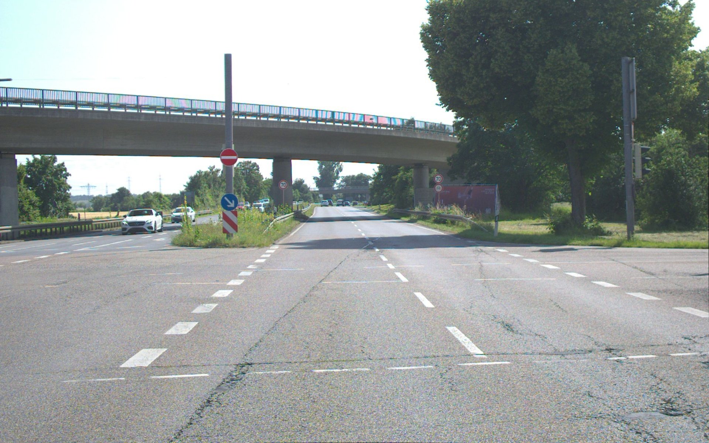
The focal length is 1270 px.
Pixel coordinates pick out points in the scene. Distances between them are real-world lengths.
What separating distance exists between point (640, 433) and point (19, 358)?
6413 millimetres

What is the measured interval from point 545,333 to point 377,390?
4706mm

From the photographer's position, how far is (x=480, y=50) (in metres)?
52.3

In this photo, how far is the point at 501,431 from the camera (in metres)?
8.43

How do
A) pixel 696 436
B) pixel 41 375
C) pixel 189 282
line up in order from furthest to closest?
pixel 189 282 → pixel 41 375 → pixel 696 436

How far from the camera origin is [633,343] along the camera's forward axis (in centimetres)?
1345

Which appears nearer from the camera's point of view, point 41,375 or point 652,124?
point 41,375

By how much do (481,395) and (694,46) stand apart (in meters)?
45.8

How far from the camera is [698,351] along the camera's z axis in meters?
12.8

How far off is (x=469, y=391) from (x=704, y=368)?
8.54ft

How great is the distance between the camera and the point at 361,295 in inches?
808

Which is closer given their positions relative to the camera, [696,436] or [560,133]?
[696,436]

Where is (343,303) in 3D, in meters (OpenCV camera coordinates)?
(-0.13, 1.28, 18.89)

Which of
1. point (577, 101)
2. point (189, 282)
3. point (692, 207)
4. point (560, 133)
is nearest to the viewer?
point (189, 282)

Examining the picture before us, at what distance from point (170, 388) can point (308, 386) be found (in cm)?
113

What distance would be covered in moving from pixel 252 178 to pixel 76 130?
112 feet

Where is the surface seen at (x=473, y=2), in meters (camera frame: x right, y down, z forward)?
(4.96, -8.73, 51.78)

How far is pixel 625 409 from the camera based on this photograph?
9.39m

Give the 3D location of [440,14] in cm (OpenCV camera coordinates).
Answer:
(368, -836, 5268)

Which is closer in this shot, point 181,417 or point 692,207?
point 181,417

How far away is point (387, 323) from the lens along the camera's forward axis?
51.9ft

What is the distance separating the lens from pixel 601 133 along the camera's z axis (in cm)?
5359

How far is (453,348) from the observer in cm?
1301
